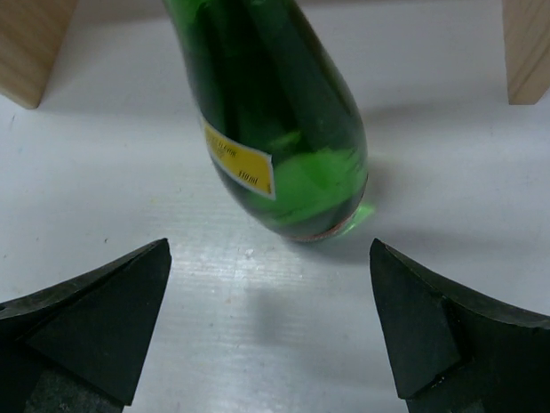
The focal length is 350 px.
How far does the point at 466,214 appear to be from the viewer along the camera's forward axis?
201 mm

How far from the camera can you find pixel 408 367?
0.340 ft

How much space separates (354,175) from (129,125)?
0.207 meters

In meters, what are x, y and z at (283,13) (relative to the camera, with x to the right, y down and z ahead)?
(0.002, -0.045, 0.082)

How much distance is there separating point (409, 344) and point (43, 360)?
0.094m

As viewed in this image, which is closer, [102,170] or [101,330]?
[101,330]

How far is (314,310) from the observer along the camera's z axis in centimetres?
20.4

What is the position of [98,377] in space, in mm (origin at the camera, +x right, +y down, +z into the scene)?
(-48, 46, 94)

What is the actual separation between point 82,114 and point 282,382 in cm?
26.1

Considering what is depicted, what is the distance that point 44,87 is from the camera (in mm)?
314

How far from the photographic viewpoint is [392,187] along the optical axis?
21.6 centimetres

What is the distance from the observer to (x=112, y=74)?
30.0cm

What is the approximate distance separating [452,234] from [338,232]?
0.065 metres

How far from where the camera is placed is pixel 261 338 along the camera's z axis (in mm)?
206

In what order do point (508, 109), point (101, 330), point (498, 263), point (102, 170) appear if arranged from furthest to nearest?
point (102, 170), point (508, 109), point (498, 263), point (101, 330)

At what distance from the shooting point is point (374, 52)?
24.8 cm

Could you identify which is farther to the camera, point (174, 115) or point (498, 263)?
point (174, 115)

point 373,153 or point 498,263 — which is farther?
point 373,153

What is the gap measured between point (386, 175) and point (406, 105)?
52 mm

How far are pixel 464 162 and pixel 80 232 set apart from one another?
10.52 inches

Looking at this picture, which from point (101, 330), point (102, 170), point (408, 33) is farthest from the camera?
point (102, 170)

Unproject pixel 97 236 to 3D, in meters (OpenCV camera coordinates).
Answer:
(-0.129, 0.022, 0.254)

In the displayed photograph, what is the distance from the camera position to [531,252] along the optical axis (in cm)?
18.7
